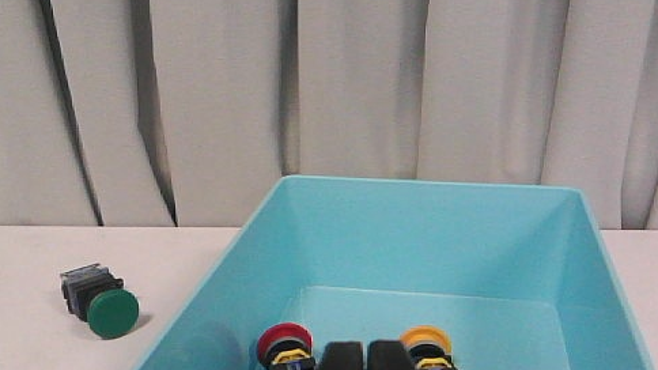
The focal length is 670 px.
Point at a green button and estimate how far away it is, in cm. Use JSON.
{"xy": [112, 317], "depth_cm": 50.8}
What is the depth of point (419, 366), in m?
0.40
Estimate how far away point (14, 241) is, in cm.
67.1
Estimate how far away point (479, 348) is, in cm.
49.2
